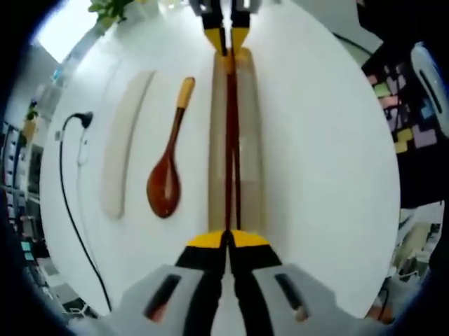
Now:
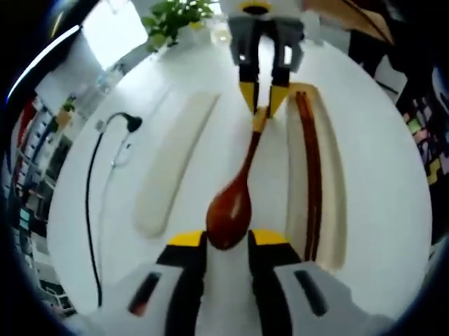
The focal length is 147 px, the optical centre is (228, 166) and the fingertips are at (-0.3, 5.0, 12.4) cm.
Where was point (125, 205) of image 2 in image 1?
[94, 197]
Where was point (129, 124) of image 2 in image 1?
[82, 121]
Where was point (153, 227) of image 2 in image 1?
[114, 209]
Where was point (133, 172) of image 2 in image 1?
[93, 166]
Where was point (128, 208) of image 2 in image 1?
[96, 198]
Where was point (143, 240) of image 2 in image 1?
[112, 222]
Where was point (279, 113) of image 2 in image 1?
[205, 82]
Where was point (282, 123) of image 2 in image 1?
[206, 94]
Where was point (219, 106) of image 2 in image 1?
[153, 85]
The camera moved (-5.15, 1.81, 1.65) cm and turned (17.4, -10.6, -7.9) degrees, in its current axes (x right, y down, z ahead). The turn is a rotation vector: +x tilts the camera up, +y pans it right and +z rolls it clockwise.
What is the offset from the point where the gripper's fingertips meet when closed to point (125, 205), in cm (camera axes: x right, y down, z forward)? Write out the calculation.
In image 1: (94, 197)
Lens distortion: too large to triangulate
Estimated depth ≈ 15.9 cm
Right of the camera ≈ -14.0 cm
Down from the camera ≈ 5.4 cm
Offset = (right, down, depth) − fingertips = (-14.0, 5.4, 15.9) − (-0.3, 5.0, 12.4) = (-13.7, 0.4, 3.5) cm
Would the fingertips close on that exact spot? no
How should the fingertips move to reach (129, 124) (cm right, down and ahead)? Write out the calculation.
In image 1: (82, 121)
Lens distortion: too large to triangulate
Estimated depth ≈ 22.5 cm
Right of the camera ≈ -18.9 cm
Down from the camera ≈ -8.0 cm
Offset = (right, down, depth) − fingertips = (-18.9, -8.0, 22.5) − (-0.3, 5.0, 12.4) = (-18.6, -13.0, 10.1) cm
Would the fingertips close on that exact spot? no
